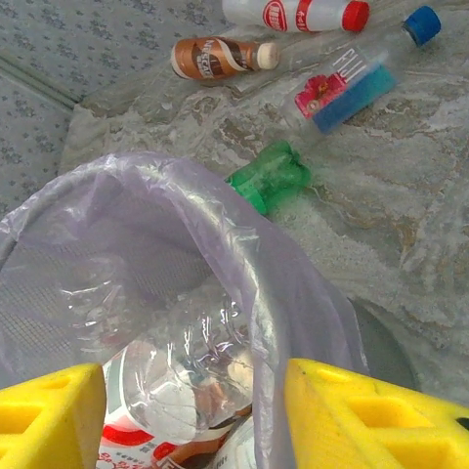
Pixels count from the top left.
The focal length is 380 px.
Input: Turn this picture upside down. Is the blue label at pixel (377, 82) then on the right or left of the green bottle at pixel (275, 176)?
Output: Left
Input: Turning the photo upside down by flipping it top to bottom, on which side would the blue label at pixel (377, 82) appear, right or left?
Output: Right
Input: Trimming the image upward from its lower edge, which of the blue label at pixel (377, 82) or the green bottle at pixel (275, 176) is the first to be trimmed off?
Output: The green bottle
